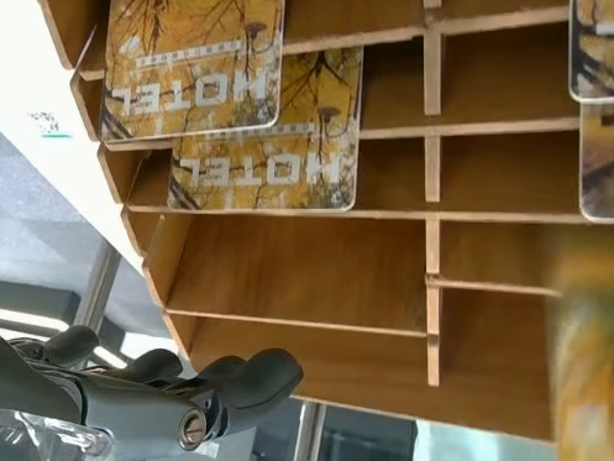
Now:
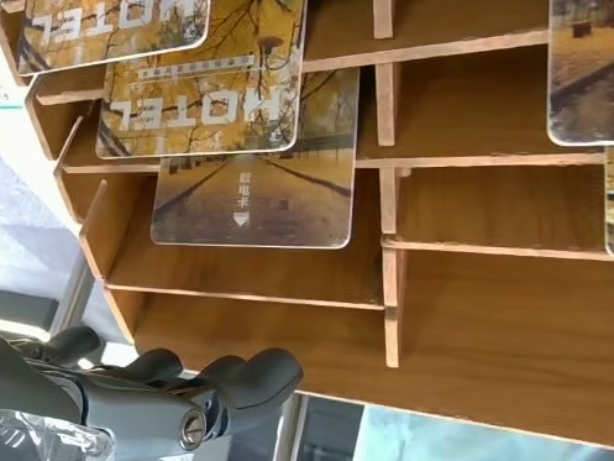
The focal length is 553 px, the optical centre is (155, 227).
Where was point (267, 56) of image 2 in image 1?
[326, 124]
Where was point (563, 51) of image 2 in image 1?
[593, 137]
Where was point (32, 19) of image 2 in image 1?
[112, 90]
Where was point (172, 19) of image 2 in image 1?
[245, 100]
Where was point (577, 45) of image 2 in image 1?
[605, 132]
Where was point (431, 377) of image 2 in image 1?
[472, 396]
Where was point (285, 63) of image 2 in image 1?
[344, 132]
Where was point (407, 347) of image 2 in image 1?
[444, 367]
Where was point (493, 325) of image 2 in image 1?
[524, 347]
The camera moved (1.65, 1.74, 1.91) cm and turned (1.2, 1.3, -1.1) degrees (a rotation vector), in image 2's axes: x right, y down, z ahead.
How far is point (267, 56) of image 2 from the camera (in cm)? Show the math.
Match in image 1: (326, 124)
Lens distortion: small
Corrected for the turn = (326, 124) rotated by (-1.2, -1.3, 1.1) degrees = (314, 140)
Shift in y = 140 - 56 = 84 px
Pixels from centre = 140 - 227 = -87 px
Depth = (focal length × move down - pixels from centre × move ahead) / shift = (553 × 1.74 - (-87) × 1.91) / 84 = (962.22 - (-166.17)) / 84 = 1128.39 / 84 = 13.4 cm
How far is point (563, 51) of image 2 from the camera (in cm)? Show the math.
Match in image 1: (593, 137)
Lens distortion: too large to triangulate
Estimated depth ≈ 10.1 cm
